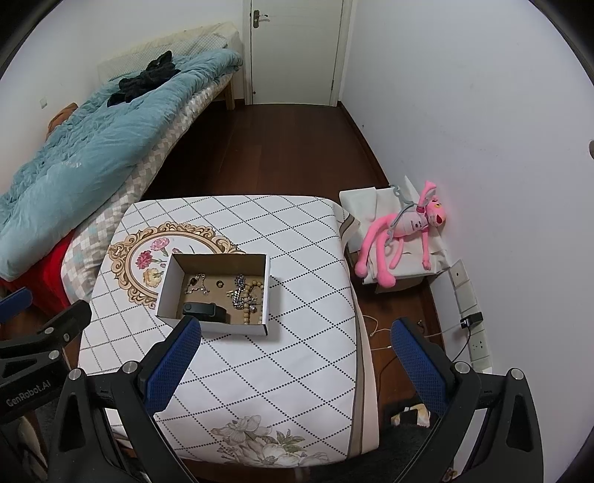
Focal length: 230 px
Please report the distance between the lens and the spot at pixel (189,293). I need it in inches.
15.5 in

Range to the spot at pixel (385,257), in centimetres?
75.7 cm

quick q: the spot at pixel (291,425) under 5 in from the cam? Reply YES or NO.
NO

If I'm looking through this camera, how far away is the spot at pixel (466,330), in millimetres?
578 mm

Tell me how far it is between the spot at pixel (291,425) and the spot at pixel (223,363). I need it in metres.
0.149 m

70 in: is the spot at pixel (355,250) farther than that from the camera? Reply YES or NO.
NO

